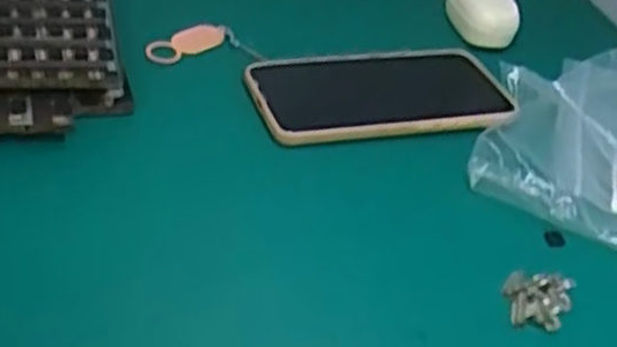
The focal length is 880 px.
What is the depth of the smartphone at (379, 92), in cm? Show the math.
Opposite edges: (256, 108), (505, 89)
Physical size across the line of sight ~ 15.6 cm
Apparent size = sqrt((505 - 256)**2 + (108 - 89)**2) = 250 px
Depth = focal length * physical size / apparent size = 880 * 15.6 / 250 = 54.9 cm
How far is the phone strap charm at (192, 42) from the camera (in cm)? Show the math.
Opposite edges: (147, 58), (227, 28)
Physical size across the line of sight ~ 5.7 cm
Apparent size = sqrt((227 - 147)**2 + (58 - 28)**2) = 85 px
Depth = focal length * physical size / apparent size = 880 * 5.7 / 85 = 59.0 cm
